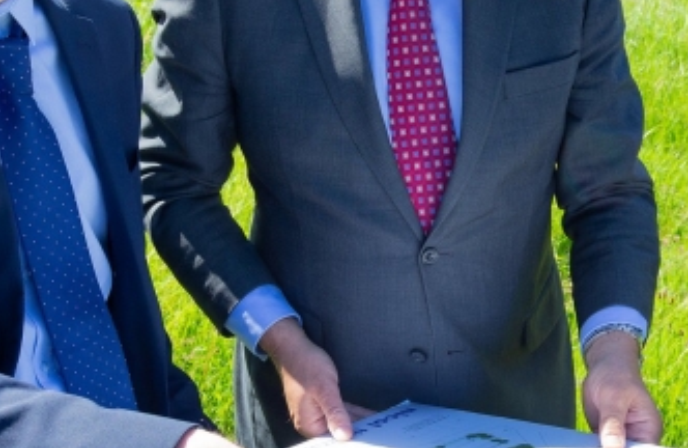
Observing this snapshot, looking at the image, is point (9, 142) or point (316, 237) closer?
point (9, 142)

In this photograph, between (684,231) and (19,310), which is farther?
(684,231)

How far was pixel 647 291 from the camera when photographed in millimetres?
2185

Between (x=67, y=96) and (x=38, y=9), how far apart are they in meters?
0.15

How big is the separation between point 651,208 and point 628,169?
0.09 m

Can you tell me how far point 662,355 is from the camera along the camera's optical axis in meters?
3.88

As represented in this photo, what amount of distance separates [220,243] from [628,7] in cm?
549

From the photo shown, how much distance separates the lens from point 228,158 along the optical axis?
96.4 inches

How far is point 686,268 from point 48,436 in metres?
3.68

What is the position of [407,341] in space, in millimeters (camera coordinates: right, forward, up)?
(124, 2346, -226)

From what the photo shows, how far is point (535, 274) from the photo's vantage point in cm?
247

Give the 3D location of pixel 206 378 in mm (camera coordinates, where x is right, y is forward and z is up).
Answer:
(-418, 3763, -471)

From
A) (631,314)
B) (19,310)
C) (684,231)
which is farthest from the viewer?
(684,231)

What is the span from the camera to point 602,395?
6.26 feet

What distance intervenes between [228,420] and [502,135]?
5.39 ft

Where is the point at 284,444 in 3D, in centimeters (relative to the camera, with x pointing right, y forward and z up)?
(-12, 249, -45)

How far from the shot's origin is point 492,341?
2405mm

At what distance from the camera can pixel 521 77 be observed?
229cm

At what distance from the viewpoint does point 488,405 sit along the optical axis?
7.95ft

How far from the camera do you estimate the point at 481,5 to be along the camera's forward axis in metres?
2.30

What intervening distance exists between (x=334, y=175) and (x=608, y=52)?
0.63 m

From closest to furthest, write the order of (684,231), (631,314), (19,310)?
(19,310) → (631,314) → (684,231)
